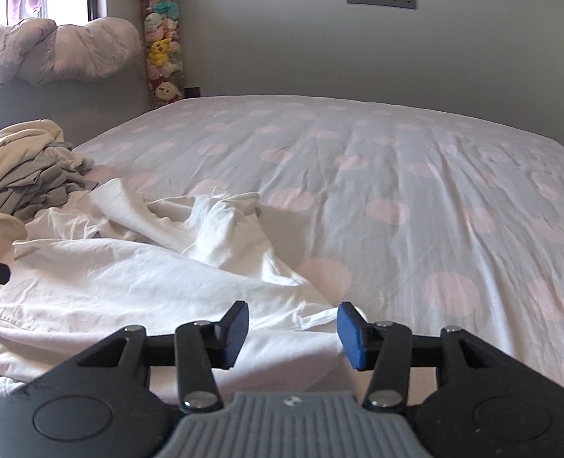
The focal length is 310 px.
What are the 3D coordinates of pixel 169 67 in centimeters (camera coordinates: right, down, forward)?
(-80.4, -114.4, 192.0)

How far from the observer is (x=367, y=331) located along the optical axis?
0.094 meters

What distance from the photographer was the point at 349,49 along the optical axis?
1.670m

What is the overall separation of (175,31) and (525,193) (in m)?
2.244

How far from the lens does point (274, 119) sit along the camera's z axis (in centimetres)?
87.5

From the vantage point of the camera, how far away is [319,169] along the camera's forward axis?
565 mm

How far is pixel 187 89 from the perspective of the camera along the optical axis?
2.156m

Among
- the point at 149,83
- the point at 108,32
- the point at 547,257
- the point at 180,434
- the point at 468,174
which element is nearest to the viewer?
the point at 180,434

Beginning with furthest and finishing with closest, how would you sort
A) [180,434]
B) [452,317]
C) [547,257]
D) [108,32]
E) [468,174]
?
1. [108,32]
2. [468,174]
3. [547,257]
4. [452,317]
5. [180,434]

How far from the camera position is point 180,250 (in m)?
0.372

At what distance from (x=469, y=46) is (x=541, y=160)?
1.228 meters

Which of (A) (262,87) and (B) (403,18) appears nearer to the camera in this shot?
(B) (403,18)

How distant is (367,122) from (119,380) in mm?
911

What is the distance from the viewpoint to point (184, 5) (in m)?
1.761

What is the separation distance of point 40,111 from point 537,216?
6.674 feet

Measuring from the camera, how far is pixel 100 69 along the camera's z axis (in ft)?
4.749

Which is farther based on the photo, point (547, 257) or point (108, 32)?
point (108, 32)

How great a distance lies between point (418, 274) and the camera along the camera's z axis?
1.075 ft

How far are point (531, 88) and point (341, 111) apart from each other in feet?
4.969

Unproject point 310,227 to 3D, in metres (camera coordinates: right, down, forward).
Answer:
(0.038, -0.002, 0.410)

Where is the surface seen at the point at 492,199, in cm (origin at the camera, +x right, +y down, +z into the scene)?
(37.3, -5.3, 46.6)

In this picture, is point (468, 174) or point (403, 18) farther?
point (403, 18)

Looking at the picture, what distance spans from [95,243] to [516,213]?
0.633m
